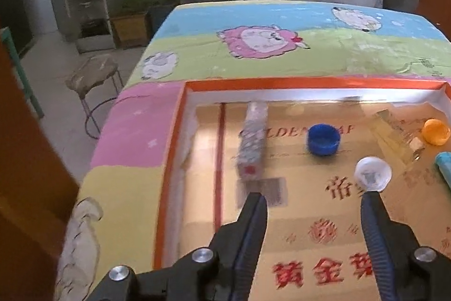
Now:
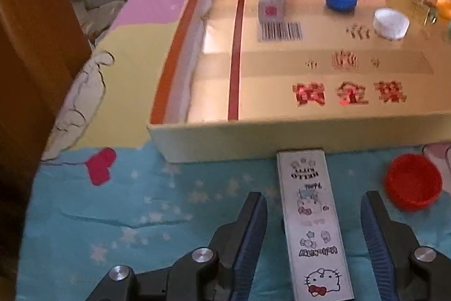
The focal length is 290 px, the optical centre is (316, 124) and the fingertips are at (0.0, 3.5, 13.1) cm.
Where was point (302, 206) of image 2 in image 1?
out of view
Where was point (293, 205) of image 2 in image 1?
out of view
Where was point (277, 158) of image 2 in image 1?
out of view
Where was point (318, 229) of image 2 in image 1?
out of view
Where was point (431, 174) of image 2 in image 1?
out of view
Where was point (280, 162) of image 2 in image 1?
out of view
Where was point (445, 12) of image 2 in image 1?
[432, 139]
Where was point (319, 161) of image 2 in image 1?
out of view
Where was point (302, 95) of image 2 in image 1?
[281, 277]
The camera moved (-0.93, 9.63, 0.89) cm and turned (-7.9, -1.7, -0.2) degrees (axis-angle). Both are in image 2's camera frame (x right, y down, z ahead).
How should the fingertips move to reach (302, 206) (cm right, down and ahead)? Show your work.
Match in image 1: out of view, so can't triangulate
Depth by eye ≈ 12.8 cm
Right of the camera = (x - centre x) × depth / focal length = (302 - 316) × 12.8 / 290 = -0.6 cm
Down from the camera = (y - centre y) × depth / focal length = (206 - 124) × 12.8 / 290 = 3.6 cm
From the fingertips = (right, down, depth) - fingertips = (-0.6, 3.6, 12.8) - (0.0, 3.5, 13.1) = (-0.6, 0.1, -0.3) cm
Between the fingers? yes
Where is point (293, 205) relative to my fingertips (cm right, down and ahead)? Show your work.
Match in image 1: out of view, so can't triangulate
Depth by eye ≈ 12.8 cm
Right of the camera = (x - centre x) × depth / focal length = (293 - 316) × 12.8 / 290 = -1.0 cm
Down from the camera = (y - centre y) × depth / focal length = (205 - 124) × 12.8 / 290 = 3.6 cm
From the fingertips = (right, down, depth) - fingertips = (-1.0, 3.6, 12.8) - (0.0, 3.5, 13.1) = (-1.0, 0.1, -0.3) cm
Between the fingers? yes
